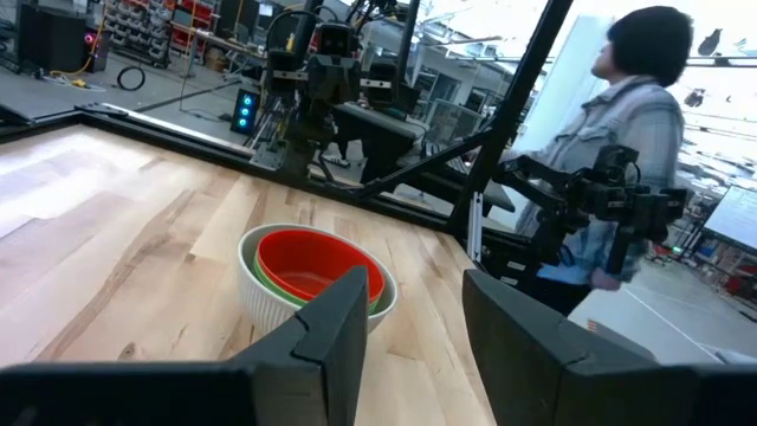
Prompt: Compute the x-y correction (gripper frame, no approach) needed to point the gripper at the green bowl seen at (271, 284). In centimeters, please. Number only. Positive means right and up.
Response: [-10.0, -10.1]

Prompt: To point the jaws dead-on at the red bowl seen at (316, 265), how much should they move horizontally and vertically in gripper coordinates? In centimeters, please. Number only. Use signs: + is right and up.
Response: [-8.1, -13.2]

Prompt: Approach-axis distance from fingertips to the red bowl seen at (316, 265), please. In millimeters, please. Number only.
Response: 267

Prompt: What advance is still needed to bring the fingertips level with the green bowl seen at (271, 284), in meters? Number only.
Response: 0.174

